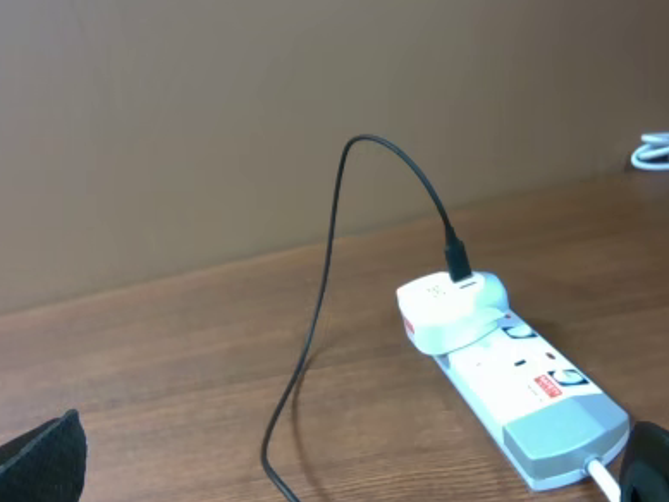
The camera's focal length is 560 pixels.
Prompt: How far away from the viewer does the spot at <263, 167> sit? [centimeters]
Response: I'd estimate 60.6 cm.

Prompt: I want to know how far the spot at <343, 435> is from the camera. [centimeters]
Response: It's 36.1 cm away.

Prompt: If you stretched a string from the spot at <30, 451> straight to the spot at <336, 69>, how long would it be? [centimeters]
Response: I get 52.7 cm.

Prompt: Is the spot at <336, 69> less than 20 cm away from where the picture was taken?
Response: no

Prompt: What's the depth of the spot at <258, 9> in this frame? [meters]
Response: Depth: 0.536 m.

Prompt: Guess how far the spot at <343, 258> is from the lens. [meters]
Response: The depth is 0.583 m.

